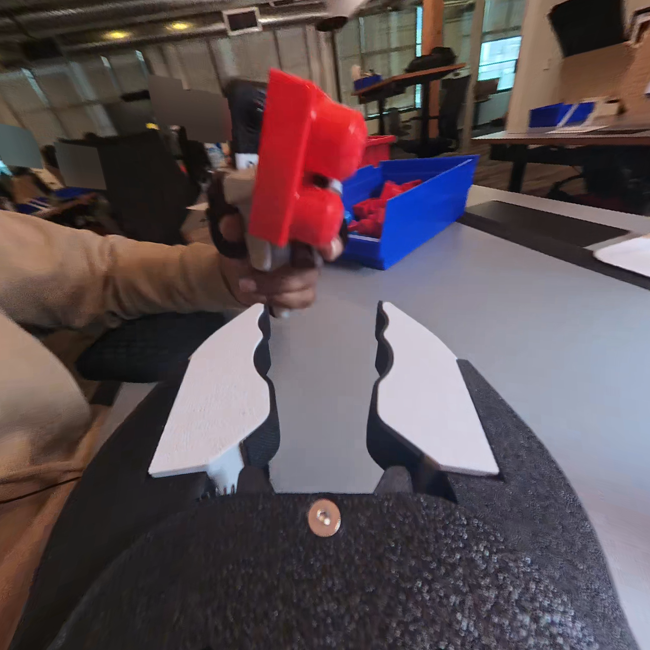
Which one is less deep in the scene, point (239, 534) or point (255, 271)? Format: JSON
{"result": "point (239, 534)"}
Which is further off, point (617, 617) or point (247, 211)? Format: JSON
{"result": "point (247, 211)"}
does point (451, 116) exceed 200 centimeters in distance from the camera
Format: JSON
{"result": true}
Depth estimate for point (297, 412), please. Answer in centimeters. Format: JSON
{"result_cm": 23.7}
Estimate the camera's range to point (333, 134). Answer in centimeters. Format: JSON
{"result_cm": 11.1}
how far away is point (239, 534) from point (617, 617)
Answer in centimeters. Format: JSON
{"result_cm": 6.0}
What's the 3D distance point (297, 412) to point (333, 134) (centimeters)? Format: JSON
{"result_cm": 19.9}
